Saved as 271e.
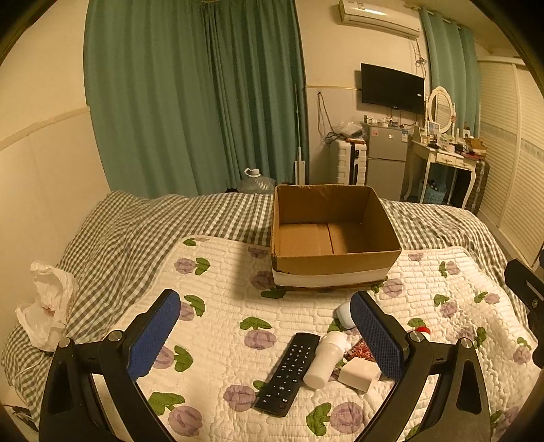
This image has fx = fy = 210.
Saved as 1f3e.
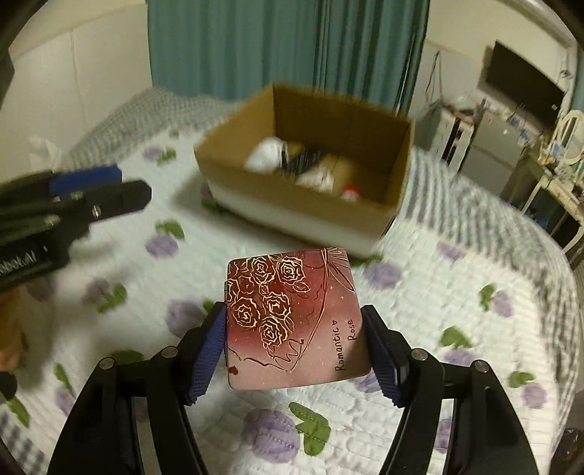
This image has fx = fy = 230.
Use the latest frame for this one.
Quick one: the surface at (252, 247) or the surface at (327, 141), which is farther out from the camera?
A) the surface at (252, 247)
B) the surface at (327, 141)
B
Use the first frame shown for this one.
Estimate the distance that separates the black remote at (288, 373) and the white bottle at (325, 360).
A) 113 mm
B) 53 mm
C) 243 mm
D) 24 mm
B
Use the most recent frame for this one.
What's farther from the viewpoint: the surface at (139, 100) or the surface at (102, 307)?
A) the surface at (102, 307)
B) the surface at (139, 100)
B
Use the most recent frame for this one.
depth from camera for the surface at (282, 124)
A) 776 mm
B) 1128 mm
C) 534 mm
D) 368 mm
D
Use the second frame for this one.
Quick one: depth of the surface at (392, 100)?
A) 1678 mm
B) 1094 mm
A
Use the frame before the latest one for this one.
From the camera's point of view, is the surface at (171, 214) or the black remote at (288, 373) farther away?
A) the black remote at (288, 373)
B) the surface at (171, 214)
B
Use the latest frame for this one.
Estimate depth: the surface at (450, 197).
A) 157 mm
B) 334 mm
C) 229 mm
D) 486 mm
B
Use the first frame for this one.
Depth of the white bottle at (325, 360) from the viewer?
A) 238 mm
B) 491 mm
A
